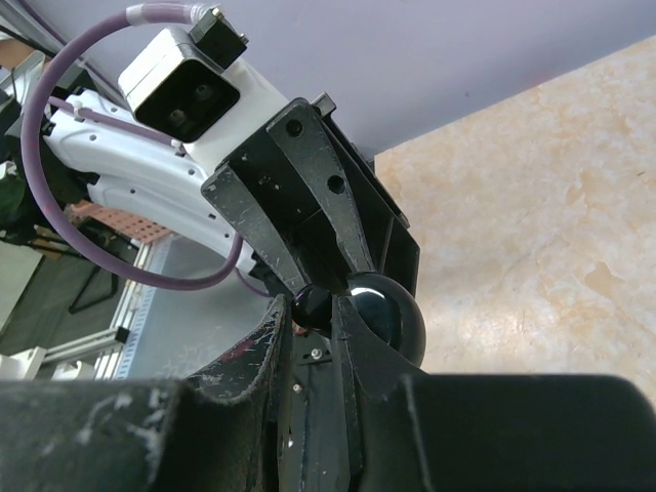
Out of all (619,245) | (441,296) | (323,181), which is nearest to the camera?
(323,181)

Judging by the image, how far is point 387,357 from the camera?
3.49 inches

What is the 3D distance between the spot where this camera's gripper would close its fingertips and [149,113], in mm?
117

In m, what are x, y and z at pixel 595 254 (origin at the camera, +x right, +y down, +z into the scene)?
(0.277, 0.006, 0.413)

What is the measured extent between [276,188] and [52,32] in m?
0.66

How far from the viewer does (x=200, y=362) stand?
64.2 centimetres

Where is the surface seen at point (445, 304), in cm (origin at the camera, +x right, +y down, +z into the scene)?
(13.9, 6.6, 47.5)

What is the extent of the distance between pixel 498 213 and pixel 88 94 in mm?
462

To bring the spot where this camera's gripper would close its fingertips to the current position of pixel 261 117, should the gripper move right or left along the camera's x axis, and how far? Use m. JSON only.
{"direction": "left", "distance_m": 0.030}

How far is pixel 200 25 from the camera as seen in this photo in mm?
178

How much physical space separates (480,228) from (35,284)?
12.565 ft

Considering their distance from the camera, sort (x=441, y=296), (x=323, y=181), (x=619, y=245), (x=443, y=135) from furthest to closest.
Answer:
(x=443, y=135) > (x=441, y=296) > (x=619, y=245) > (x=323, y=181)

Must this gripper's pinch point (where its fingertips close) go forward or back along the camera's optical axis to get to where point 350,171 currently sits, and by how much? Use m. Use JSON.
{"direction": "forward", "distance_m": 0.052}

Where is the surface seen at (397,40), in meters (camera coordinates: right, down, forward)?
(0.104, -0.313, 0.598)

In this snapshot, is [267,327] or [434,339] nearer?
[267,327]

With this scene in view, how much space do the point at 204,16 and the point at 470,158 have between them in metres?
0.47

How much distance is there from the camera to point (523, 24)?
1.868 ft

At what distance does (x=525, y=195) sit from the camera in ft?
1.62

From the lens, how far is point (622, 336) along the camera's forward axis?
36.2cm

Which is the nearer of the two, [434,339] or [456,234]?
[434,339]

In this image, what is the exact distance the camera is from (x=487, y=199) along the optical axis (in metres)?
0.52

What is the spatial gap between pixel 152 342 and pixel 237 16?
57.2 cm

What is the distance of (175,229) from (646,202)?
50.7 centimetres

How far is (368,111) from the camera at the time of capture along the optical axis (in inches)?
27.42

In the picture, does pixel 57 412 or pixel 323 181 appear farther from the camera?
pixel 323 181

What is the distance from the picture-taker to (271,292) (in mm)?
504

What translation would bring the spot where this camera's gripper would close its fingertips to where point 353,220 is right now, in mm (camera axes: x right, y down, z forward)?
(15, -33, 28)
